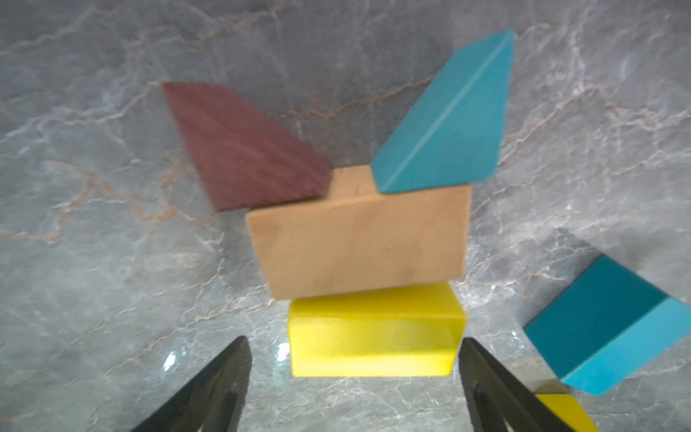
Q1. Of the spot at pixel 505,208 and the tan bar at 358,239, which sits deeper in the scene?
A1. spot at pixel 505,208

